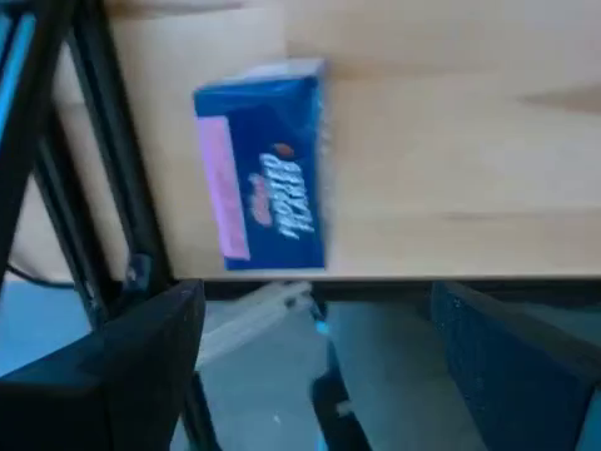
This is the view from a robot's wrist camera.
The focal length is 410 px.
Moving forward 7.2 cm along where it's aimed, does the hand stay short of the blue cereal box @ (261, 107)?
no

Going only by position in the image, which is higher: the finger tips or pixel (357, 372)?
In the image, the finger tips appear higher than pixel (357, 372).

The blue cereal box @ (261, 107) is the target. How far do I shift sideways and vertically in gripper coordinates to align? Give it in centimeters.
It's 1.9 cm to the left and 4.7 cm up.

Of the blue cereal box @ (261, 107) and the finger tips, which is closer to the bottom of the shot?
The finger tips are closer to the bottom edge than the blue cereal box @ (261, 107).

